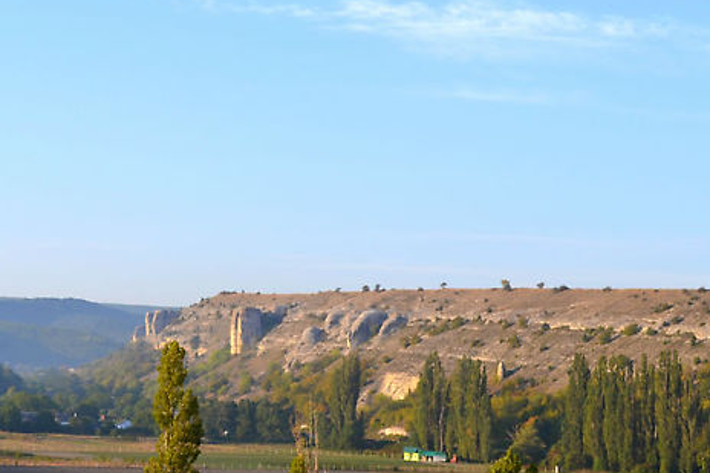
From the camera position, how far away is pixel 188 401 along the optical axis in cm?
3496

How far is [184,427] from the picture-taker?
34.7 metres

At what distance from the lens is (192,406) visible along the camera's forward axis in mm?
34928

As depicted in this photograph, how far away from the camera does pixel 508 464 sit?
1229 inches
